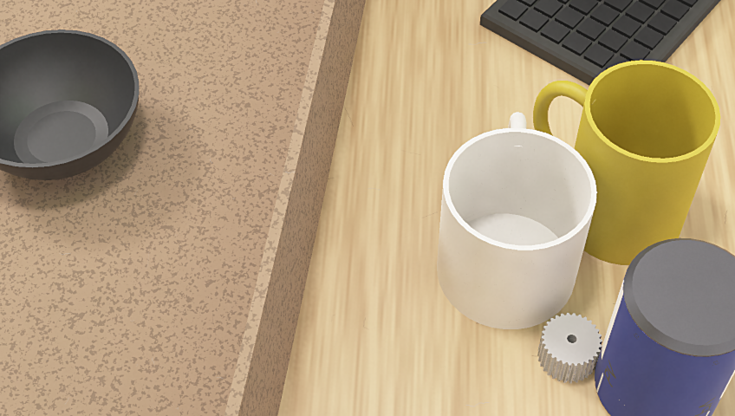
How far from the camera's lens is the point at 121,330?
0.732 meters

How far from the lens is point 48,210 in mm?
787

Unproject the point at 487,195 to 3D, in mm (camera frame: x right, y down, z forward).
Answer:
(79, -8, 763)

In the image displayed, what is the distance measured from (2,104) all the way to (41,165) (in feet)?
0.318

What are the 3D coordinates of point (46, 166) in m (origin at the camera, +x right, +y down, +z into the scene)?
(-0.206, -0.026, 0.749)

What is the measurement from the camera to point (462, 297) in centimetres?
72.7

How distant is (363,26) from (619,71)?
239 millimetres

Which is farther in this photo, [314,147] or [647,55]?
[647,55]

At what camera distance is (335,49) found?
768mm

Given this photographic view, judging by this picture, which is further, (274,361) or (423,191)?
(423,191)

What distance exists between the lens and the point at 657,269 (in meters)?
0.630

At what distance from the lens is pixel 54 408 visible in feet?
2.298

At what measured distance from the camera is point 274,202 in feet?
2.592

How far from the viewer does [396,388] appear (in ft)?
2.331

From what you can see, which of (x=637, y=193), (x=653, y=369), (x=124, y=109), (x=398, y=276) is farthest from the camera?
(x=124, y=109)

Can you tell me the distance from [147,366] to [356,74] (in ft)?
0.901

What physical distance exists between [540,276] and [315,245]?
0.529 feet
